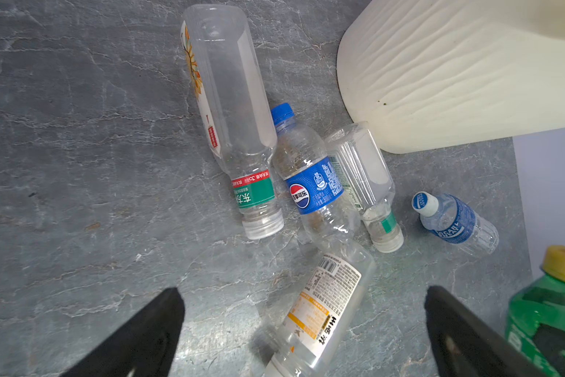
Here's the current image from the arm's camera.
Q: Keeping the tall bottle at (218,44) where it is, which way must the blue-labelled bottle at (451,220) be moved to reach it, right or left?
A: Left
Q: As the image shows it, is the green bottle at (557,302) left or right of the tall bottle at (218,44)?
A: Right
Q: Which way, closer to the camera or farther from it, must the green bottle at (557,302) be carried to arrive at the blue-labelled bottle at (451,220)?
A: Farther
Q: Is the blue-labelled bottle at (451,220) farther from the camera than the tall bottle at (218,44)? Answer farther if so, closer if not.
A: Farther
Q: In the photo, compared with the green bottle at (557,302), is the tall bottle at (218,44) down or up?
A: Up
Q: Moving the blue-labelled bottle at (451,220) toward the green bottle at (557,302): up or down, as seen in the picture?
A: Down
